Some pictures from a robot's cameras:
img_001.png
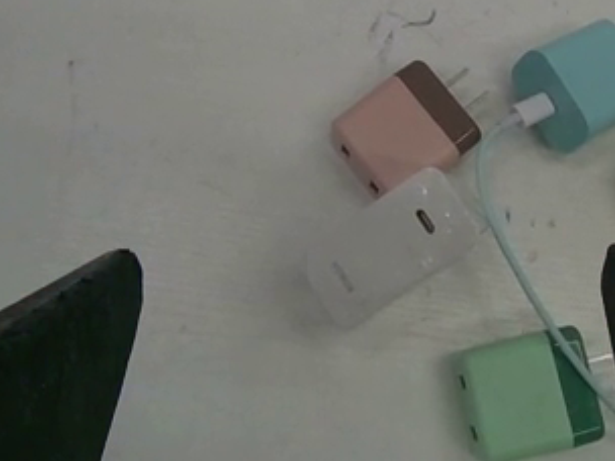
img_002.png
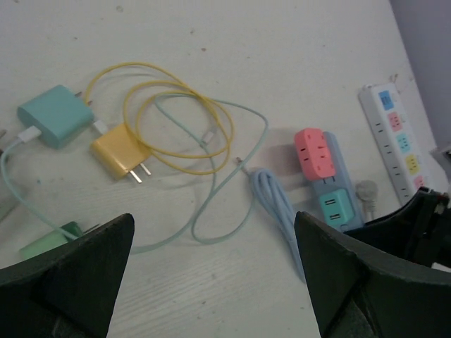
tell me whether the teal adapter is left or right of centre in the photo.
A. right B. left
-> B
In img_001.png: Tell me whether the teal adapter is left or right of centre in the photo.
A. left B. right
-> B
